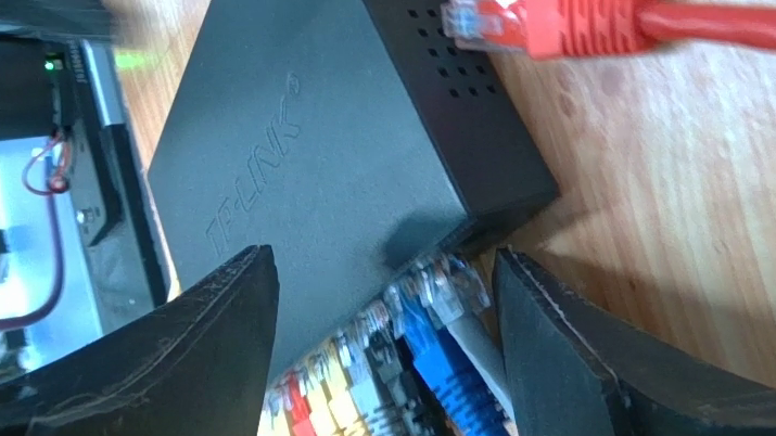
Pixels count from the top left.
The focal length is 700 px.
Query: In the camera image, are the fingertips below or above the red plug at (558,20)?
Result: below
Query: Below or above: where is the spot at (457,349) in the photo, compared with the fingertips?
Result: below
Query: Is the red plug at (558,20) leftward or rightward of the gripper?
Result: right
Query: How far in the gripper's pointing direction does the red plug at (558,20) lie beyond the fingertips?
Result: 1.6 centimeters
